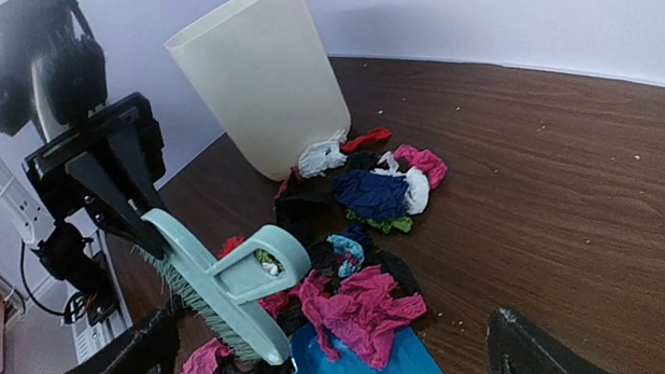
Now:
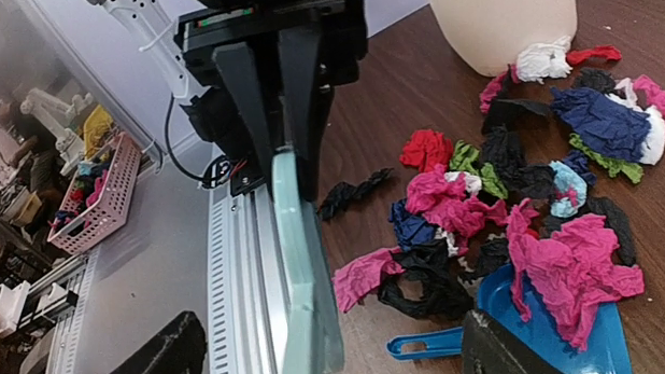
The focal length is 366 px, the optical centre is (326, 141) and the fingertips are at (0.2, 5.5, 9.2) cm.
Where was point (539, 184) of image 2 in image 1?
[321, 256]
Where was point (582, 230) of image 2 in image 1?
[360, 280]
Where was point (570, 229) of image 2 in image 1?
[349, 282]
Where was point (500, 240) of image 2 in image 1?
[295, 307]
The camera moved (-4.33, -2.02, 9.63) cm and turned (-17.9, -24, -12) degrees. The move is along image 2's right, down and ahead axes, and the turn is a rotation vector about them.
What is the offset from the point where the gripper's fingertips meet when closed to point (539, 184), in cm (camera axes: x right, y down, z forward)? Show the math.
In image 1: (321, 256)
Lens distortion: too large to triangulate
Estimated depth ≈ 28.0 cm
Right of the camera ≈ 18.5 cm
Down from the camera ≈ 3.8 cm
From the fingertips = (right, down, depth) − fingertips = (18.5, 3.8, 28.0) − (0.2, 5.5, 9.2) = (18.3, -1.7, 18.8) cm
Between the fingers? no
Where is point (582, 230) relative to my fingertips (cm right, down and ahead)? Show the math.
In image 1: (360, 280)
Lens distortion: too large to triangulate
Estimated depth ≈ 23.2 cm
Right of the camera ≈ 20.0 cm
Down from the camera ≈ 7.0 cm
From the fingertips = (right, down, depth) − fingertips = (20.0, 7.0, 23.2) − (0.2, 5.5, 9.2) = (19.8, 1.5, 14.0) cm
Between the fingers? no
